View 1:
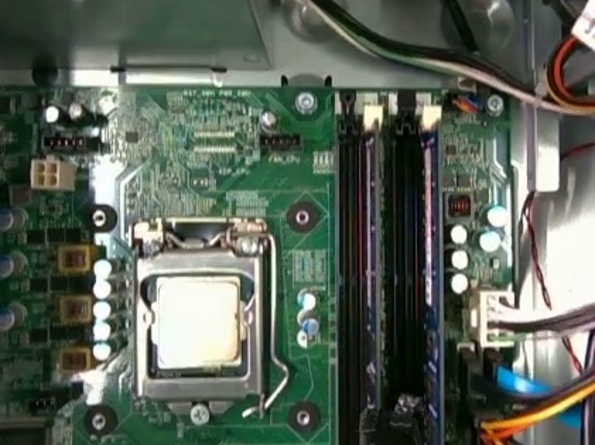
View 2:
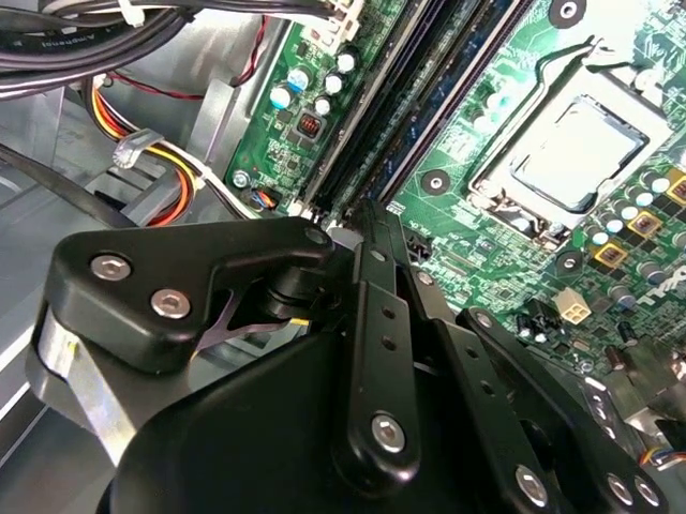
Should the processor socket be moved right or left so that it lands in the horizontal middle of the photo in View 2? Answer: left
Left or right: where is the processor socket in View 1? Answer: left
